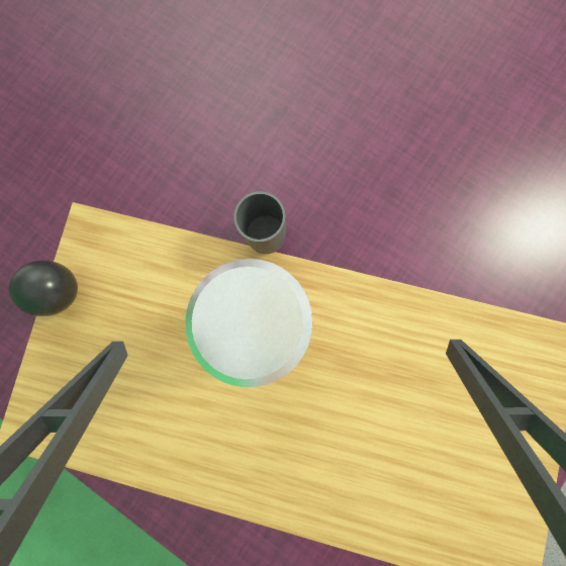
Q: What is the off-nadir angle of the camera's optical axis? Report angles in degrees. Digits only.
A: 6
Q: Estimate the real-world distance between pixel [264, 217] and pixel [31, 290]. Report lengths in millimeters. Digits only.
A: 174
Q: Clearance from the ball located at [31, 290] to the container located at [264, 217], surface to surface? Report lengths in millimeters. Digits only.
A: 134
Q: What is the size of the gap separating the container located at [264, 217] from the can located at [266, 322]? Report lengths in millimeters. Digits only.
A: 25
